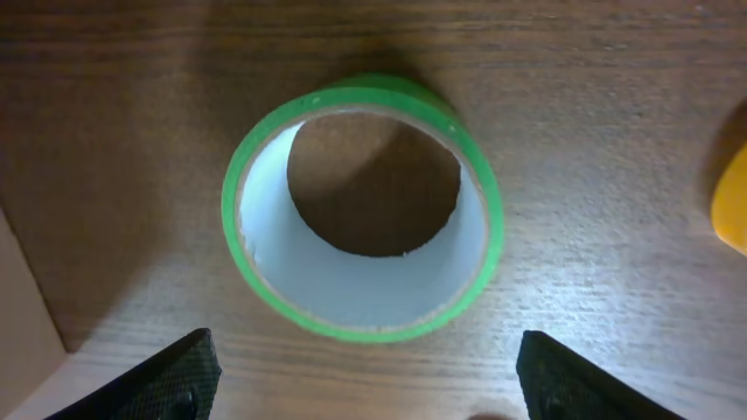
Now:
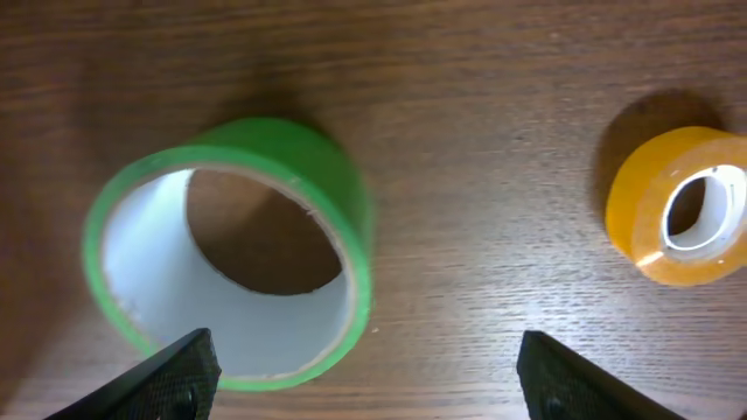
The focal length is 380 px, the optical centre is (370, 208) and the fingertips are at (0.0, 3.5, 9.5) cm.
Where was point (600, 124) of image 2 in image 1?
[727, 105]
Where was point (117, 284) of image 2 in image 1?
[244, 225]
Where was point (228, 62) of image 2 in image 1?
[357, 15]
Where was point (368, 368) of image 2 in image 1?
[444, 335]
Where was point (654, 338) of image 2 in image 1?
[736, 329]
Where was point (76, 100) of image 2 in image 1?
[197, 45]
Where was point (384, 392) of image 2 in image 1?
[453, 361]
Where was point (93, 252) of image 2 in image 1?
[233, 190]
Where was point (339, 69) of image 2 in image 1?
[468, 30]
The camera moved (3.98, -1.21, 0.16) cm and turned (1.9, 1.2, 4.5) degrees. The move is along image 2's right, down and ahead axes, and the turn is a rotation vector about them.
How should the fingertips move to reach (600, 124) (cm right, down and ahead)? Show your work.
In image 1: (727, 105)
Lens distortion: small
With the camera's turn undone = (727, 105) rotated by (-1.9, -1.2, -4.5) degrees = (701, 94)
Disparity in x = 701 - 600 = 101 px
Pixels from centre = 701 - 370 = 331 px
Depth = (focal length * move right - pixels from centre * move ahead) / disparity = (380 * 3.98 - 331 * 0.16) / 101 = (1512.4 - 52.96) / 101 = 1459.44 / 101 = 14.4 cm
Right of the camera ~ 8.8 cm
Down from the camera ~ -3.3 cm
From the fingertips = (right, down, depth) - fingertips = (8.8, -3.3, 14.4) - (0.0, 3.5, 9.5) = (8.8, -6.8, 4.9) cm
Is that point where the fingertips would close? no
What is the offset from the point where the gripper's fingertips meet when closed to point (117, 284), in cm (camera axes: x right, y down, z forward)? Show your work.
In image 1: (244, 225)
Lens distortion: small
With the camera's turn undone = (244, 225) rotated by (-1.9, -1.2, -4.5) degrees = (237, 248)
Disparity in x = 237 - 117 = 120 px
Pixels from centre = 237 - 370 = -133 px
Depth = (focal length * move right - pixels from centre * move ahead) / disparity = (380 * 3.98 - (-133) * 0.16) / 120 = (1512.4 - (-21.28)) / 120 = 1533.68 / 120 = 12.8 cm
Right of the camera = (x - centre x) * depth / focal length = (117 - 370) * 12.8 / 380 = -8.5 cm
Down from the camera = (y - centre y) * depth / focal length = (284 - 208) * 12.8 / 380 = 2.6 cm
From the fingertips = (right, down, depth) - fingertips = (-8.5, 2.6, 12.8) - (0.0, 3.5, 9.5) = (-8.5, -0.9, 3.3) cm
Is that point where the fingertips would close? no
